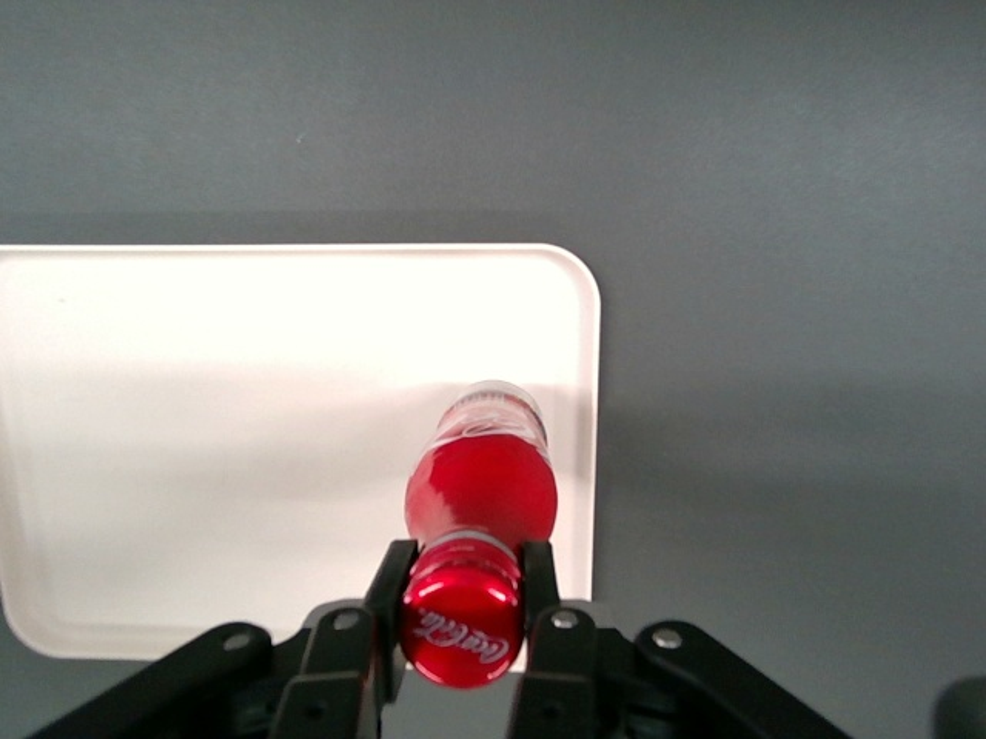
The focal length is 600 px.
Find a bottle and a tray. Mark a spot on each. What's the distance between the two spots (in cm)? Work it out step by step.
Bottle: at (481, 499), depth ≈ 16.2 cm
Tray: at (221, 411), depth ≈ 34.3 cm
Offset in the image plane ≈ 15.7 cm
Depth offset = 34.3 - 16.2 = 18.1 cm
Distance = sqrt(offset in the image plane^2 + depth offset^2) = sqrt(15.7^2 + 18.1^2) = 24.0 cm
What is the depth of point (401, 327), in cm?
33.0
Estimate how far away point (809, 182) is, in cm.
31.8
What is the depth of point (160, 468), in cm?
35.1
